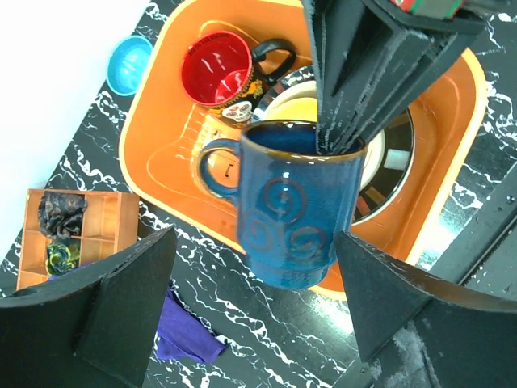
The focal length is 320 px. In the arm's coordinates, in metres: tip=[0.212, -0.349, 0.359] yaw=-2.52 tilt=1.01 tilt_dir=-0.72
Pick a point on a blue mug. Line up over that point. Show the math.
Blue mug: pixel (294, 214)
Going straight down, the gripper lands at: (259, 237)
Error right in the picture ≈ 0.020 m
Error up in the picture ≈ 0.010 m
Picture right, in the arm's axes = (cos(yaw), sin(yaw)) = (cos(-2.52), sin(-2.52)) = (-0.813, -0.582)
Picture up, in the arm's axes = (-sin(yaw), cos(yaw)) = (0.582, -0.813)
Move = error right · picture right + error up · picture up = 0.020 · (-0.813, -0.582) + 0.010 · (0.582, -0.813) = (-0.010, -0.020) m
Target = tip + move = (0.212, -0.349) + (-0.010, -0.020) = (0.202, -0.369) m
Length of the move = √((-0.010)² + (-0.020)²) = 0.022 m
Lined up before the move (within 0.02 m)? 0.022 ≥ 0.02, so no
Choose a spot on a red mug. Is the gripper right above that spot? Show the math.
Red mug: pixel (216, 68)
Going straight down, the gripper lands at: (259, 237)
Error right in the picture ≈ -0.163 m
Error up in the picture ≈ 0.246 m
Picture right, in the arm's axes = (cos(yaw), sin(yaw)) = (cos(-2.52), sin(-2.52)) = (-0.813, -0.582)
Picture up, in the arm's axes = (-sin(yaw), cos(yaw)) = (0.582, -0.813)
Move = error right · picture right + error up · picture up = -0.163 · (-0.813, -0.582) + 0.246 · (0.582, -0.813) = (0.276, -0.105) m
Target = tip + move = (0.212, -0.349) + (0.276, -0.105) = (0.488, -0.454) m
Length of the move = √(0.276² + (-0.105)²) = 0.295 m
Lined up (within 0.02 m)? 0.295 ≥ 0.02, so no
